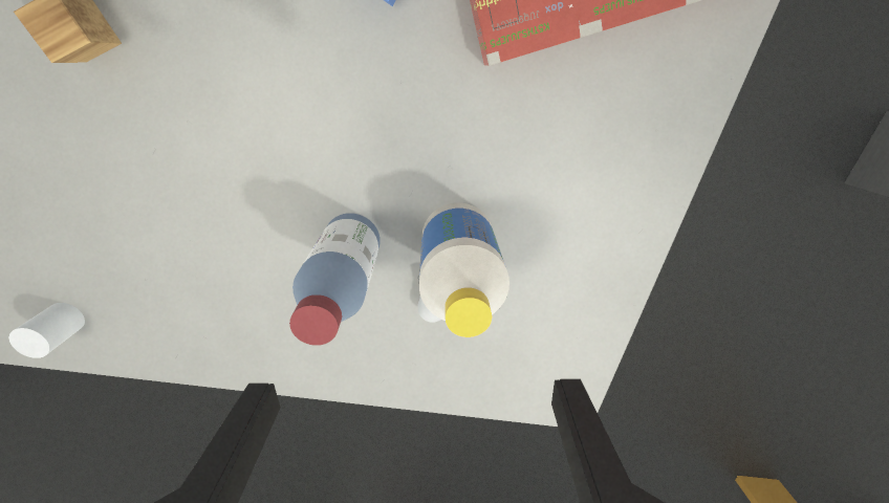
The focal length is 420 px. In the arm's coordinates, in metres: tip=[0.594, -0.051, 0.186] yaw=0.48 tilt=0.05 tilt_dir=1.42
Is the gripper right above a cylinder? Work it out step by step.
Cylinder: pixel (46, 330)
Going straight down, the gripper lands at: (427, 163)
Gap right in the image ≈ -0.350 m
Gap up in the image ≈ -0.135 m
Image right, in the arm's axes = (cos(yaw), sin(yaw)) = (cos(0.48), sin(0.48)) = (0.887, 0.462)
Image up, in the arm's axes = (-sin(yaw), cos(yaw)) = (-0.462, 0.887)
Move = gap right × image right + gap up × image up = -0.350 × (0.887, 0.462) + (-0.135) × (-0.462, 0.887) = (-0.248, -0.281) m
New position = tip + move = (0.594, -0.051) + (-0.248, -0.281) = (0.346, -0.332) m
Length of the move = √((-0.248)² + (-0.281)²) = 0.375 m
Lined up (within 0.02 m)? 0.375 ≥ 0.02, so no
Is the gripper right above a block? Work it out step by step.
Block: pixel (68, 29)
Going straight down, the gripper lands at: (427, 163)
Gap right in the image ≈ -0.238 m
Gap up in the image ≈ 0.105 m
Image right, in the arm's axes = (cos(yaw), sin(yaw)) = (cos(0.48), sin(0.48)) = (0.887, 0.462)
Image up, in the arm's axes = (-sin(yaw), cos(yaw)) = (-0.462, 0.887)
Move = gap right × image right + gap up × image up = -0.238 × (0.887, 0.462) + 0.105 × (-0.462, 0.887) = (-0.260, -0.017) m
New position = tip + move = (0.594, -0.051) + (-0.260, -0.017) = (0.334, -0.068) m
Length of the move = √((-0.260)² + (-0.017)²) = 0.261 m
Lined up (within 0.02 m)? 0.261 ≥ 0.02, so no
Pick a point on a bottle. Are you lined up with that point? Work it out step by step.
Bottle: pixel (461, 268)
Going straight down, the gripper lands at: (427, 163)
Gap right in the image ≈ 0.023 m
Gap up in the image ≈ -0.047 m
Image right, in the arm's axes = (cos(yaw), sin(yaw)) = (cos(0.48), sin(0.48)) = (0.887, 0.462)
Image up, in the arm's axes = (-sin(yaw), cos(yaw)) = (-0.462, 0.887)
Move = gap right × image right + gap up × image up = 0.023 × (0.887, 0.462) + (-0.047) × (-0.462, 0.887) = (0.042, -0.031) m
New position = tip + move = (0.594, -0.051) + (0.042, -0.031) = (0.636, -0.082) m
Length of the move = √(0.042² + (-0.031)²) = 0.052 m
Lined up (within 0.02 m)? 0.052 ≥ 0.02, so no
